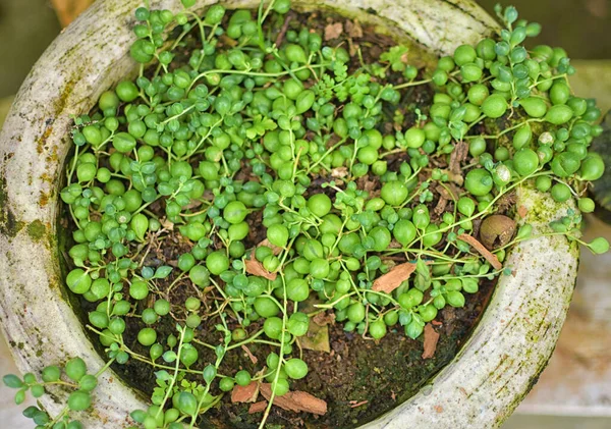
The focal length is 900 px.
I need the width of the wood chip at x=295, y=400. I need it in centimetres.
0.7 cm
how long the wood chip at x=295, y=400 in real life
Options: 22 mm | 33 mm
22 mm
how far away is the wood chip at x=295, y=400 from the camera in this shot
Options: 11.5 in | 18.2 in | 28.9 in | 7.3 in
11.5 in
